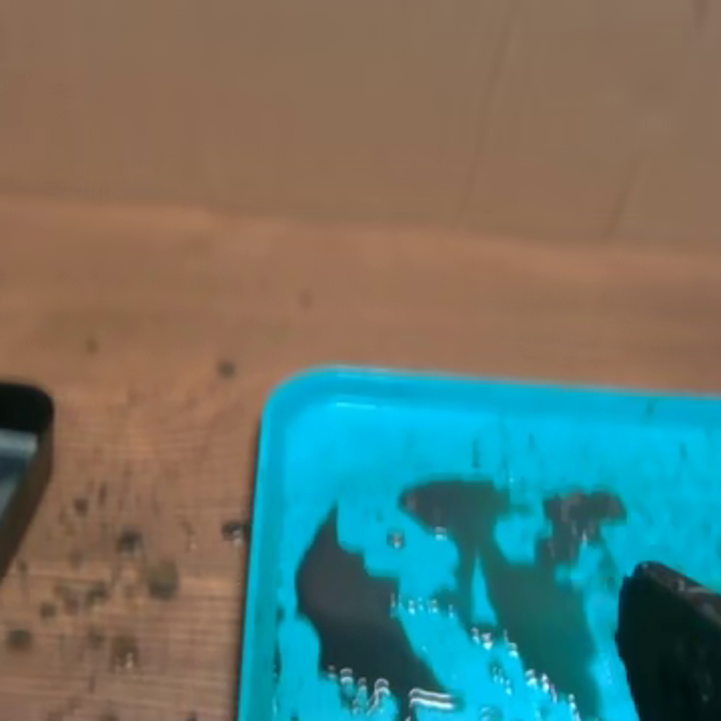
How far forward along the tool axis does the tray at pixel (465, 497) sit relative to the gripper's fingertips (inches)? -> 8.4
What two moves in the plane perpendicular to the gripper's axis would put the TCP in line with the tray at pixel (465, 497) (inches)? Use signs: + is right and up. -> 3.4, -5.8
